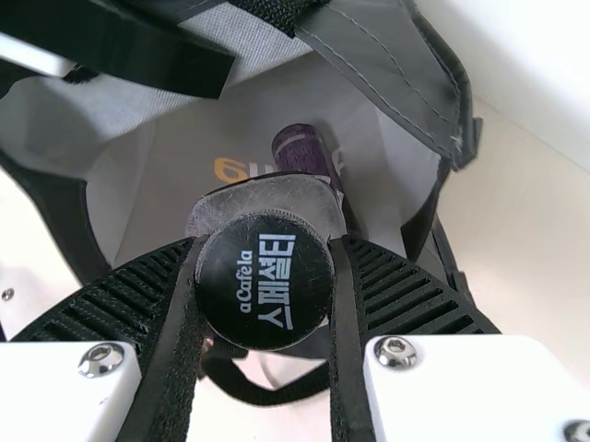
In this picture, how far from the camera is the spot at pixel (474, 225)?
14.4 inches

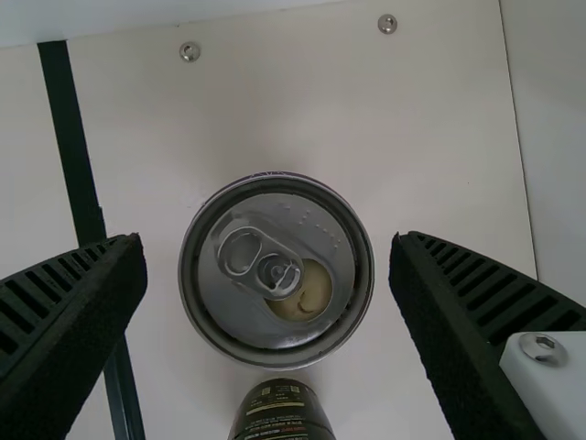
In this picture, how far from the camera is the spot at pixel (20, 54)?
9.3 inches

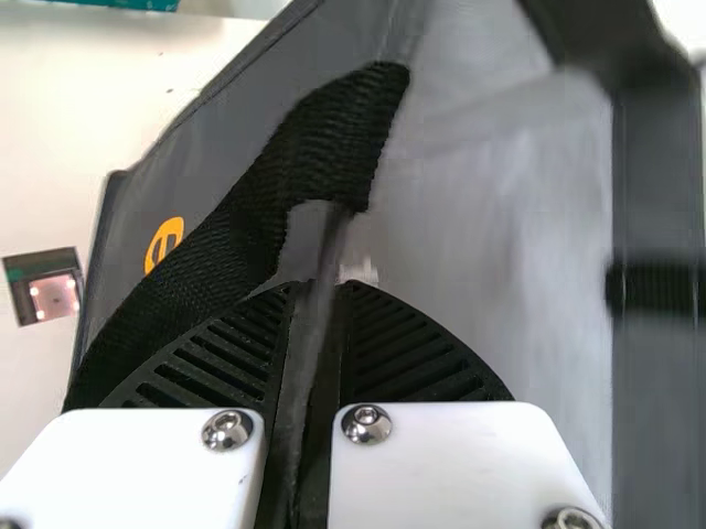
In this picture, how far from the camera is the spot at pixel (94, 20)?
21.2 inches

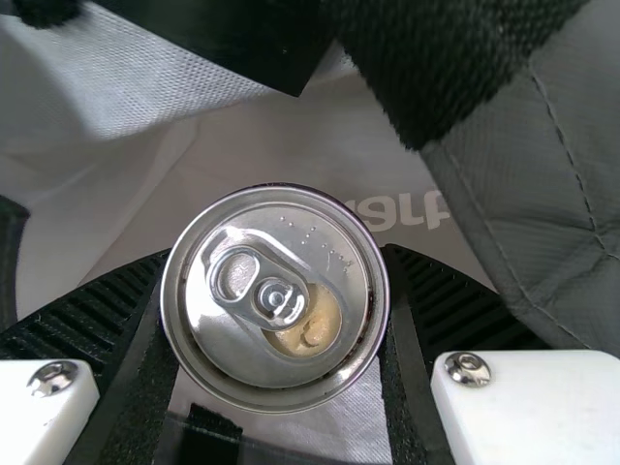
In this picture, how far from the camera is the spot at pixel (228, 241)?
3.6 inches

